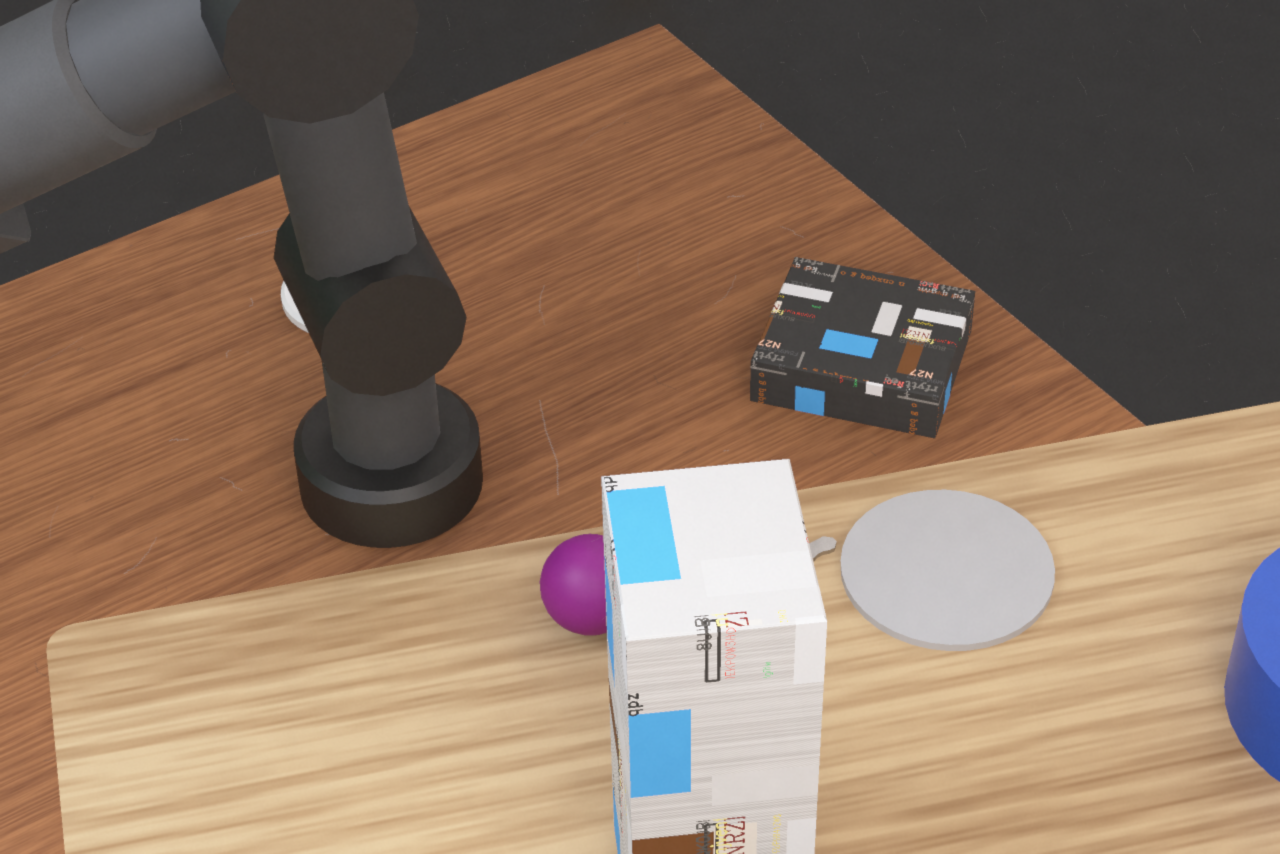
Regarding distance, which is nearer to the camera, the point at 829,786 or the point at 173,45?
the point at 173,45

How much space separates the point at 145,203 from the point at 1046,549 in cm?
179.7

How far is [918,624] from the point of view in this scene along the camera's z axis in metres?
1.049

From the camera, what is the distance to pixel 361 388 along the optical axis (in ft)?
3.367

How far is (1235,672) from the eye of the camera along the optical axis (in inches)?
39.41

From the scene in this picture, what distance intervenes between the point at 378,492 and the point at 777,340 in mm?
205

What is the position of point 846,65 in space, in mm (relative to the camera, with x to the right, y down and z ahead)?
(239, -418, 2869)

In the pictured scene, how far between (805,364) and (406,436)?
191 millimetres

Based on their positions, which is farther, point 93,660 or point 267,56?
point 93,660

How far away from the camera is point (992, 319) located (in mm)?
1197

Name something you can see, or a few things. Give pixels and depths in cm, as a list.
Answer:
- ball (576,585): 102.4 cm

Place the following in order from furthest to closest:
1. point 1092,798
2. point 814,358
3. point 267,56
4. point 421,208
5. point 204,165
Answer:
point 204,165, point 421,208, point 814,358, point 1092,798, point 267,56

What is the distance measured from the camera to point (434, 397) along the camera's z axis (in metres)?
1.076

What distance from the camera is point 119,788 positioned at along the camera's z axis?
0.997 metres

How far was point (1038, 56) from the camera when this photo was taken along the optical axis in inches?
113.24

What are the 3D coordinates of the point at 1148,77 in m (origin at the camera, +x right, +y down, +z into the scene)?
(0.582, -0.400, 2.843)

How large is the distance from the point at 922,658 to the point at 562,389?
230 millimetres

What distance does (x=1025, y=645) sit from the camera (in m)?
1.045
